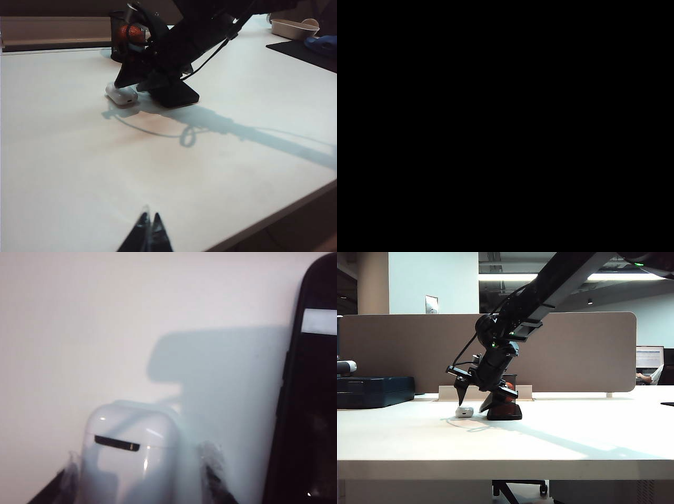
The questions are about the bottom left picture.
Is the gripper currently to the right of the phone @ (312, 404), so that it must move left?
No
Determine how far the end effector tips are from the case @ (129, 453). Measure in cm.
0.9
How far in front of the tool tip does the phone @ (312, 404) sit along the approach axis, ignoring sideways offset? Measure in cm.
1.0
